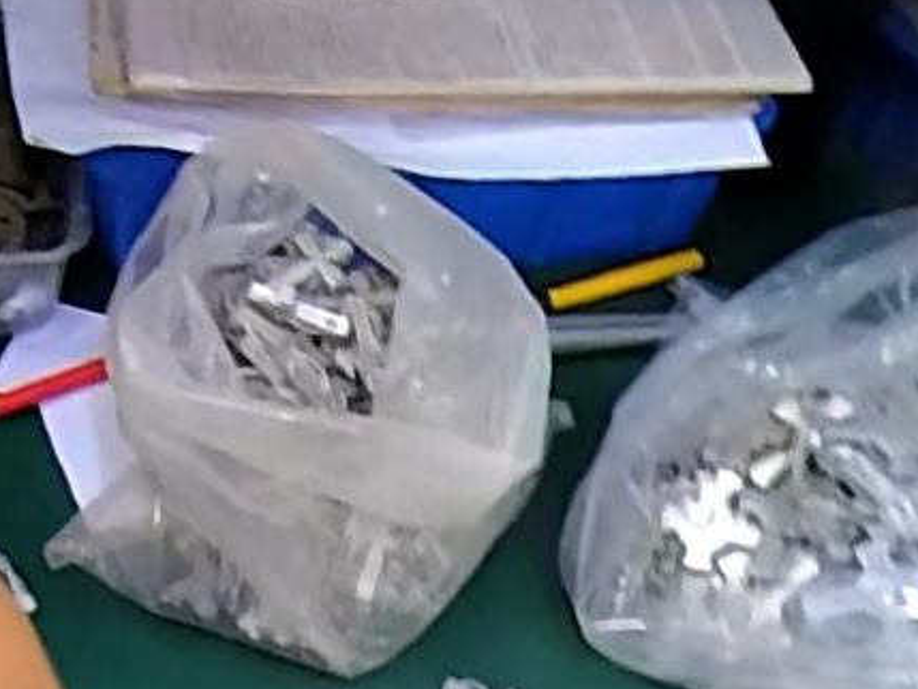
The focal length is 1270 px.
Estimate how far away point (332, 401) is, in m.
0.377
